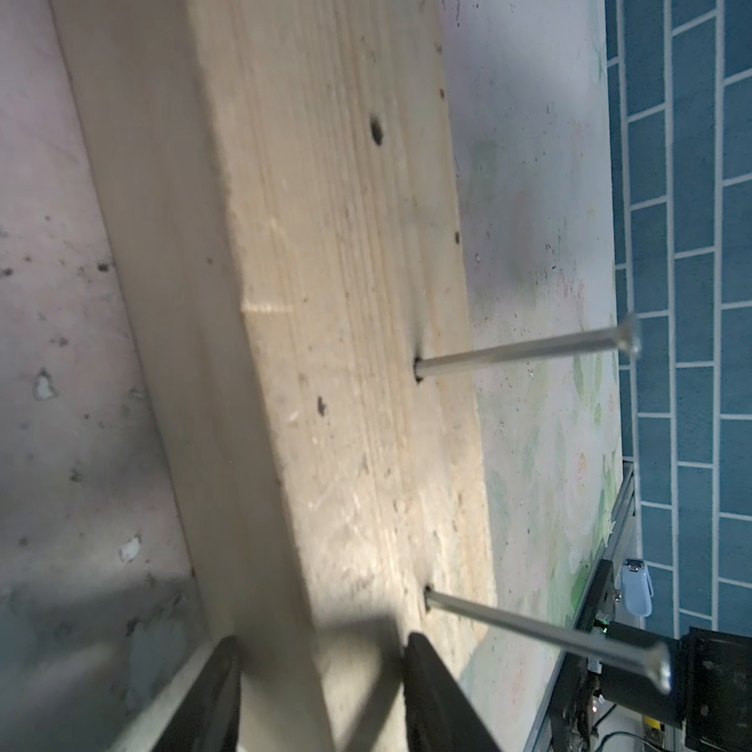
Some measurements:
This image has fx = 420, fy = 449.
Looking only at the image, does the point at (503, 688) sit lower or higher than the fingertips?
In the image, the point at (503, 688) appears lower than the fingertips.
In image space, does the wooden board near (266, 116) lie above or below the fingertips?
The wooden board near (266, 116) appears above the fingertips in the shot.
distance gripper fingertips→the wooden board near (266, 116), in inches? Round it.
Something like 4 inches.
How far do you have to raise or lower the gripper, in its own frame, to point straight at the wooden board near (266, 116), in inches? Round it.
It's 4 inches up.
